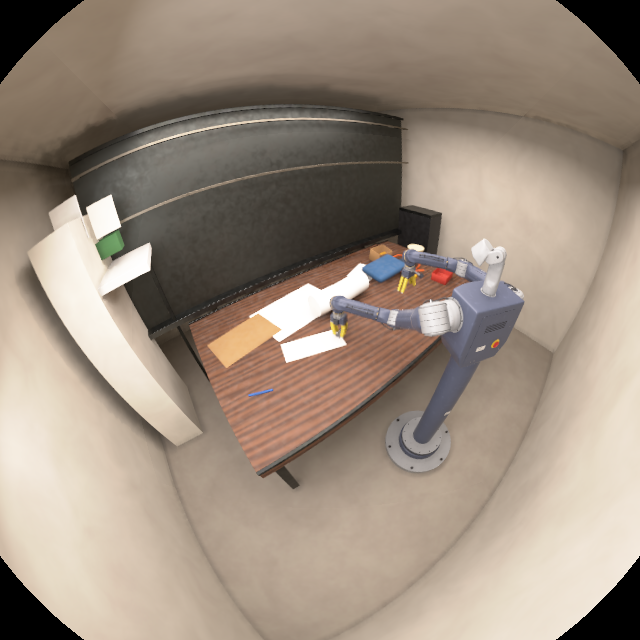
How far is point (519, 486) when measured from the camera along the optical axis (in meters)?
0.841

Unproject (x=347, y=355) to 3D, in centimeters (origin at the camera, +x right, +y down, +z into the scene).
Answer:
(16.1, 20.8, 138.7)

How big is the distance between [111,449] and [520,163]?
420.7cm

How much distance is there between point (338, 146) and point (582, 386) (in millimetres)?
2785

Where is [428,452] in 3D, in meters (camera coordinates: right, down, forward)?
(0.777, 0.949, 1.414)

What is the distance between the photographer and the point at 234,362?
1.399 m

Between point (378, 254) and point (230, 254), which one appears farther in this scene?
point (378, 254)

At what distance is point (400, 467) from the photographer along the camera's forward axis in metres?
1.458

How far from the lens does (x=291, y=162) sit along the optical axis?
1.740m

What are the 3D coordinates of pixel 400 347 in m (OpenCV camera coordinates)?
(0.489, 0.167, 1.395)

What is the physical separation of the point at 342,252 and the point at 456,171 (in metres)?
1.826

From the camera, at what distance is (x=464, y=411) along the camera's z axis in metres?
1.744

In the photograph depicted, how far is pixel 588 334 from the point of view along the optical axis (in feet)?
3.429

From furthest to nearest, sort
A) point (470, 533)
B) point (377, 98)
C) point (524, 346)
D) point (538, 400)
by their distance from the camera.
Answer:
1. point (524, 346)
2. point (377, 98)
3. point (538, 400)
4. point (470, 533)

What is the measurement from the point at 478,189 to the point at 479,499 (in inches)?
122.17

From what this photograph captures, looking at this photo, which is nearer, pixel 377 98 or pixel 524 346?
pixel 377 98

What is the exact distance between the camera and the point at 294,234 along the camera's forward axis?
2140mm

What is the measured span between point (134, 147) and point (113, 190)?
12.91 inches

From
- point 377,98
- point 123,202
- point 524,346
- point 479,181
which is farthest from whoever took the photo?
point 524,346

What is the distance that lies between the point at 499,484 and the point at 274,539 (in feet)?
5.584

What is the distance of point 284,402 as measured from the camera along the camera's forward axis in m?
1.169

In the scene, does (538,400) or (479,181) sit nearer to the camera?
(538,400)

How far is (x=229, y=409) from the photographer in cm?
114.5
